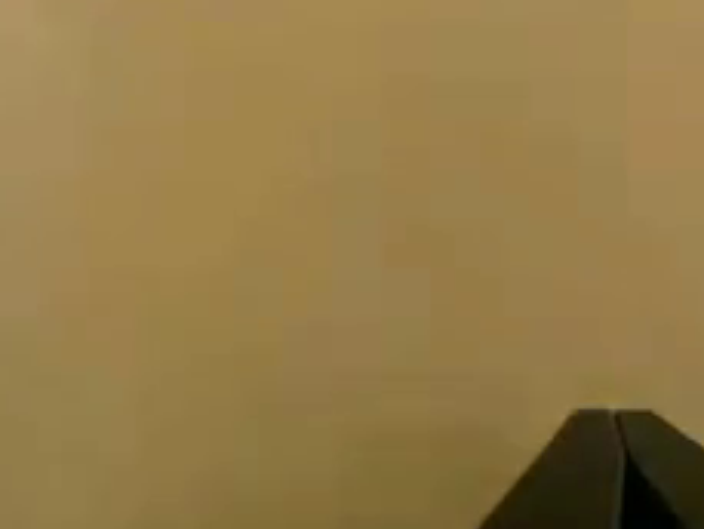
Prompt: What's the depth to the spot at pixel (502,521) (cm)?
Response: about 7.6 centimeters

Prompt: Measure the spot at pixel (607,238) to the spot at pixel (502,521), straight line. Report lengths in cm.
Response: about 6.7 centimeters

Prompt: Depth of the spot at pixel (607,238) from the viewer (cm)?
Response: about 13.4 centimeters

